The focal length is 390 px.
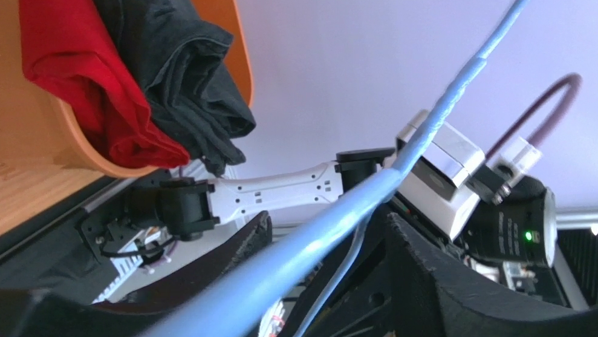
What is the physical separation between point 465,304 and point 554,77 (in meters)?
0.732

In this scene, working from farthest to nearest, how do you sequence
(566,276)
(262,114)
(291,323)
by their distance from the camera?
1. (566,276)
2. (262,114)
3. (291,323)

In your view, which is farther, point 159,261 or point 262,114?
point 262,114

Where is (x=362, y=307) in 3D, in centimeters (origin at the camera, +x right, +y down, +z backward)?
(3.6, 7.8, -21.8)

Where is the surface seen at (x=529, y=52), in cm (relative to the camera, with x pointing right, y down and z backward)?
(39.5, -19.8, -63.8)

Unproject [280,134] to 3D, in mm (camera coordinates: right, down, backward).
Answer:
(-36, -71, -835)

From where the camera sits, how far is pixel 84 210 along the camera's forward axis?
553 millimetres

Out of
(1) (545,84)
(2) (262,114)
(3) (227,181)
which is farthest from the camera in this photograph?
(2) (262,114)

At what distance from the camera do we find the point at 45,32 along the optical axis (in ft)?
0.947

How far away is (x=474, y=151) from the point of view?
0.634ft

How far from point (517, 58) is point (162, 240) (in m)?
0.687

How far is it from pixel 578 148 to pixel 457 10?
0.340 meters

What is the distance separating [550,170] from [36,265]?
0.830 meters

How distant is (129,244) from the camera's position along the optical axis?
24.37 inches

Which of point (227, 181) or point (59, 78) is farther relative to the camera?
point (227, 181)

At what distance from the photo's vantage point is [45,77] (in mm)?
319

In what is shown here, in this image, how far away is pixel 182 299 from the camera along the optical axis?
74 mm

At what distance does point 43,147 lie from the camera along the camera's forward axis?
390 mm

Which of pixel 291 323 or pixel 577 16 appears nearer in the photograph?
pixel 291 323

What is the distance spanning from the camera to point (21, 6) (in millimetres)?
302

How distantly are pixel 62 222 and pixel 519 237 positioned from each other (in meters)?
0.528

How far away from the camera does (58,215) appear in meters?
0.526
